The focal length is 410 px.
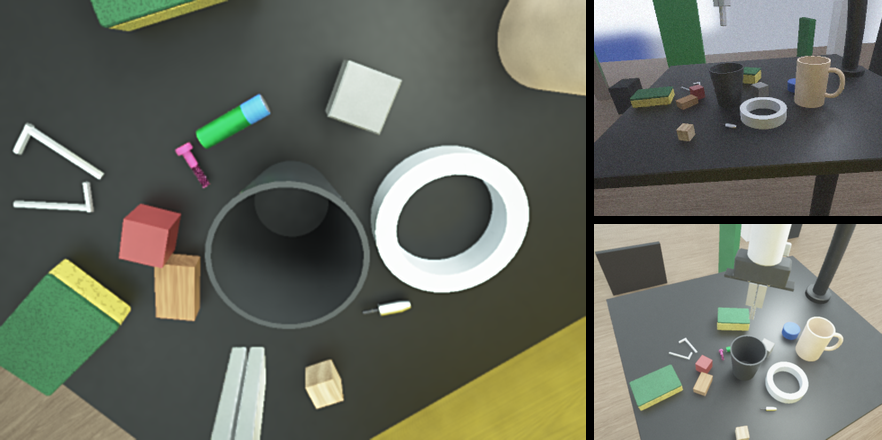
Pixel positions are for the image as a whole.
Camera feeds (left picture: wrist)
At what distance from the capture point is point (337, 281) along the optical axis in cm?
24.0

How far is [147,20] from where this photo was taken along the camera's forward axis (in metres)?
0.24

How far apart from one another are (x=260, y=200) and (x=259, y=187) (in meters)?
0.10

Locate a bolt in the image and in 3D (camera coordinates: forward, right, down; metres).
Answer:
(193,162), at (0.284, -0.070, -0.040)

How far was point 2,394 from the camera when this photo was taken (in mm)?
1525

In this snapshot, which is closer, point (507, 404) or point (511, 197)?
point (511, 197)

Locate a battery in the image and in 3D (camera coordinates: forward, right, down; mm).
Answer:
[233, 121], at (268, -39, -64)

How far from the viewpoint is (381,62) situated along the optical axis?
265 mm

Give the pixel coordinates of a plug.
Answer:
(389, 307)

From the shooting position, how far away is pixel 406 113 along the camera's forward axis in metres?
0.28

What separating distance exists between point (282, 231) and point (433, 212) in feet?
0.38

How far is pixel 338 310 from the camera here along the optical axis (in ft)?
0.73

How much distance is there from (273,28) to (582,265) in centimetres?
29.0

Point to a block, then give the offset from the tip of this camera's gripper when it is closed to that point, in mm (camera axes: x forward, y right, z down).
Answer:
[179, 288], offset (188, -74, 9)

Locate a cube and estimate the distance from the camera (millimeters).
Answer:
[361,96], 241 millimeters

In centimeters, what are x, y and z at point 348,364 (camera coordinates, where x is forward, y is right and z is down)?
(35.6, 4.9, 12.6)

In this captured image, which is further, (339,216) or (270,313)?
(339,216)

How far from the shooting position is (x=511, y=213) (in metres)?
0.28

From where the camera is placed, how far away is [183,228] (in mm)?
312

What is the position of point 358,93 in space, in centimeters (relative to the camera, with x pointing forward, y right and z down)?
(24.1, 3.9, -7.5)

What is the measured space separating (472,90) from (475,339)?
0.668ft

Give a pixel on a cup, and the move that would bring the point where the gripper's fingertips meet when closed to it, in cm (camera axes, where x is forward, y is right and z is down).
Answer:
(288, 249), offset (16.9, 1.0, -2.2)

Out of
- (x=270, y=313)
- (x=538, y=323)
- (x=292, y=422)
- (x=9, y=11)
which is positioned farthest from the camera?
(x=292, y=422)
